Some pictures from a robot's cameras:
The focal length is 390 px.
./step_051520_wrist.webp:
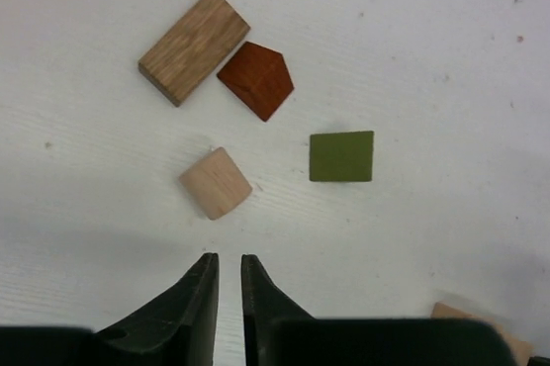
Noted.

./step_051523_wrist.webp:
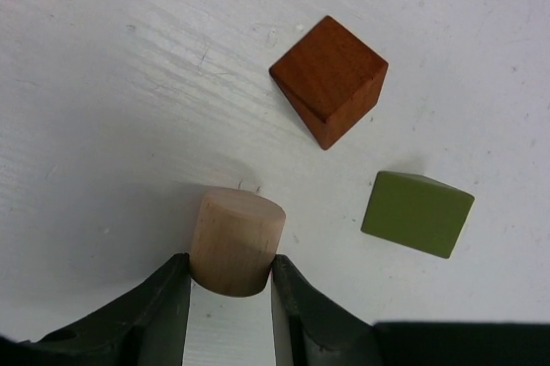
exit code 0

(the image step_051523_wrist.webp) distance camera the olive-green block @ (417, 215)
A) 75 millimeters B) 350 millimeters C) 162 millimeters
C
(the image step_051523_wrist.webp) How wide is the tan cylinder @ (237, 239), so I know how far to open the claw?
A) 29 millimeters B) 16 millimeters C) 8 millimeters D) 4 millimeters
A
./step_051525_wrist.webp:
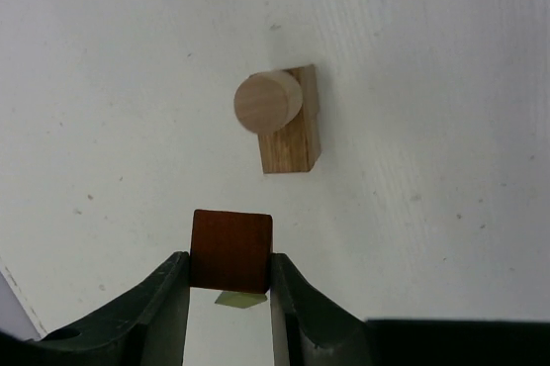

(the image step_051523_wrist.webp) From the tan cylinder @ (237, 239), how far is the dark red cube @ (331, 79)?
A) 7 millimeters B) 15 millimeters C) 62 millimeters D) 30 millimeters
C
